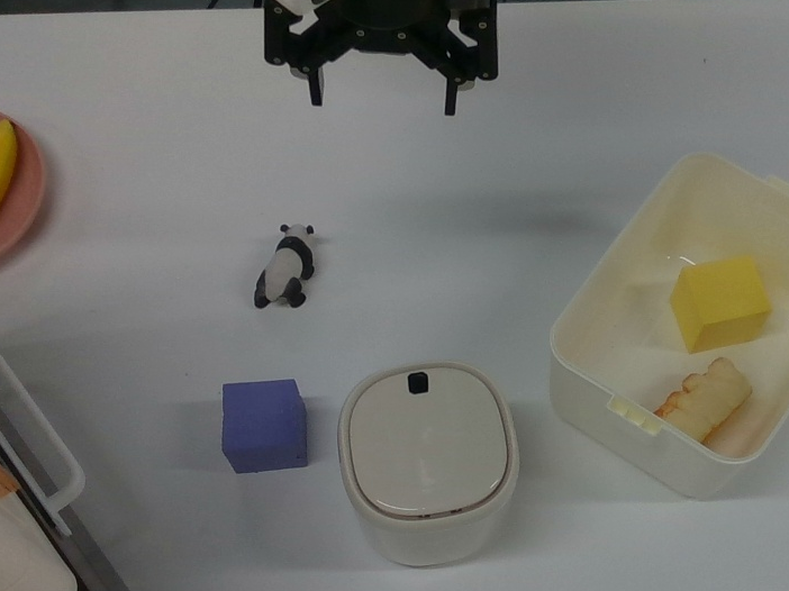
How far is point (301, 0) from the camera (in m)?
0.503
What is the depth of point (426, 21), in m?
0.610
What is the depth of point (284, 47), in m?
0.636
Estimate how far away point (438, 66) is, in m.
0.641
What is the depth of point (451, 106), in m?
0.688
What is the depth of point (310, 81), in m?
0.669
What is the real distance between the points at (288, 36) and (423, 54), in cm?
9.2
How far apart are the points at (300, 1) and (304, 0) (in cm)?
0.3
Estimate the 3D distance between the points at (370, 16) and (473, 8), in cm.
7.3
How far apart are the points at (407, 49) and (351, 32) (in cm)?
3.8
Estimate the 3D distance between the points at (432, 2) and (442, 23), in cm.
2.9
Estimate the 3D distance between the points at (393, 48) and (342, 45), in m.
0.033
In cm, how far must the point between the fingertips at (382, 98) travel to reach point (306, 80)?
5.6
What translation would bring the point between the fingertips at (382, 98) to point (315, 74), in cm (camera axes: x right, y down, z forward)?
-4.1, -0.5, -3.8
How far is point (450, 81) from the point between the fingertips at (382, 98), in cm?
5.9
